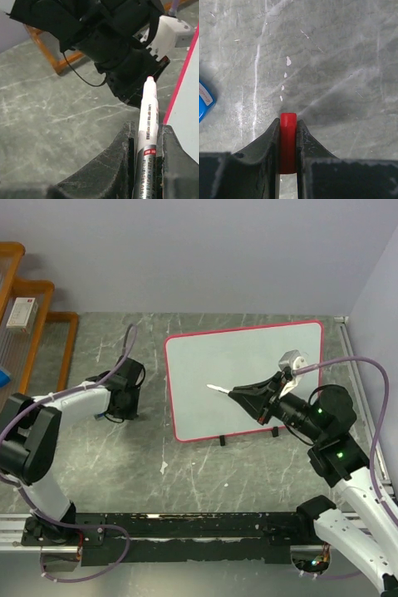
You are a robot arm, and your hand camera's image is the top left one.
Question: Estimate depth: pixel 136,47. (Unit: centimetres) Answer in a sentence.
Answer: The camera sees pixel 136,47 at a depth of 43.6 cm.

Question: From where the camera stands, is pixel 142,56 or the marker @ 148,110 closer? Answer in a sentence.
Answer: Depth-wise, of pixel 142,56 and the marker @ 148,110, the nearer is the marker @ 148,110.

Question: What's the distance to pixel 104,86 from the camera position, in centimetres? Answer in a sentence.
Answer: The distance between the lens and pixel 104,86 is 62.6 cm.

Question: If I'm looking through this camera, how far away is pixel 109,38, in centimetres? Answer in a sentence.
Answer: Relative to the camera, pixel 109,38 sits at a depth of 40.0 cm.

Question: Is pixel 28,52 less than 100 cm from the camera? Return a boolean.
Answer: True

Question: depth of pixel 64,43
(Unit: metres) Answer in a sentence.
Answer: The distance from the camera to pixel 64,43 is 0.397 m.

